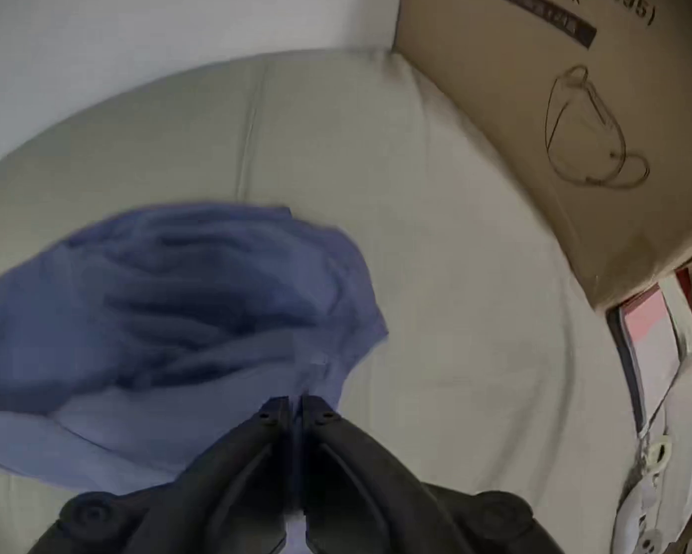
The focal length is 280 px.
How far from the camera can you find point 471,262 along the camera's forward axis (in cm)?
22.2

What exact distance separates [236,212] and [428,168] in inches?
7.45

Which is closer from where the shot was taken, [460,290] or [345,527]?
[345,527]

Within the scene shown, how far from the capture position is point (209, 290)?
17.2cm

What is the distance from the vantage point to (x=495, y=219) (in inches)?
9.89

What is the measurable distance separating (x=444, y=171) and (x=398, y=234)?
0.106 meters

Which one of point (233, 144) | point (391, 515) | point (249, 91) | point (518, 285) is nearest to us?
point (391, 515)

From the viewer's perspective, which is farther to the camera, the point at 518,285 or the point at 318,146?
the point at 318,146

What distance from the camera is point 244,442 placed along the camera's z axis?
0.230 feet

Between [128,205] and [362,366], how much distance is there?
245 mm

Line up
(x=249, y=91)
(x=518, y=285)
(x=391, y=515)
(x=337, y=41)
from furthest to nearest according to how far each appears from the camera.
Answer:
1. (x=337, y=41)
2. (x=249, y=91)
3. (x=518, y=285)
4. (x=391, y=515)

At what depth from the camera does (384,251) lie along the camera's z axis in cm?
21.3

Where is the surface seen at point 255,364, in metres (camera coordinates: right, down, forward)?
(-0.052, 0.052, 0.154)

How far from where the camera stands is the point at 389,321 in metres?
0.188

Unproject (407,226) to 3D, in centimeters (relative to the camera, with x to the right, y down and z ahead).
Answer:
(5.1, -4.1, 22.8)

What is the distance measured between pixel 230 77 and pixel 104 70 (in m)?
0.264

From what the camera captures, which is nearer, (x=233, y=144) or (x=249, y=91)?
(x=233, y=144)

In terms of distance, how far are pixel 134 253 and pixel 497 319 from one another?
28.4 centimetres

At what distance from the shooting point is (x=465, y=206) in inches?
9.89

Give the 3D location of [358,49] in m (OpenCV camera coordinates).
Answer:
(0.043, -0.414, 0.413)

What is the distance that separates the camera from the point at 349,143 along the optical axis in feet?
0.877

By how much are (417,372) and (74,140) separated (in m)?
0.513

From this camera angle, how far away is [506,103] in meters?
0.284
